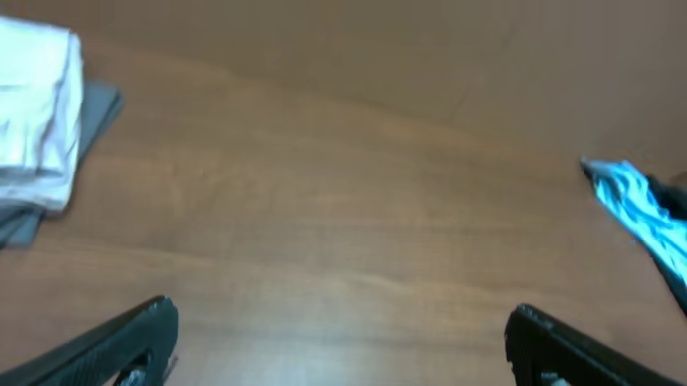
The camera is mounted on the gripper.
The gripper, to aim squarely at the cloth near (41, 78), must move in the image up.
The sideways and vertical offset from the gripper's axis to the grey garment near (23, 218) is 28.9 centimetres to the left and 8.4 centimetres down.
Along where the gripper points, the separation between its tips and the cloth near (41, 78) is 29.7 centimetres.
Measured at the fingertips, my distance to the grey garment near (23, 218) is 36.0 centimetres.
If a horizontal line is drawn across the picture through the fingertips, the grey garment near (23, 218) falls above it.
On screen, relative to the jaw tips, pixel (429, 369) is lower.
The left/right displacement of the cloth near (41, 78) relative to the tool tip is 31.0 centimetres to the left.
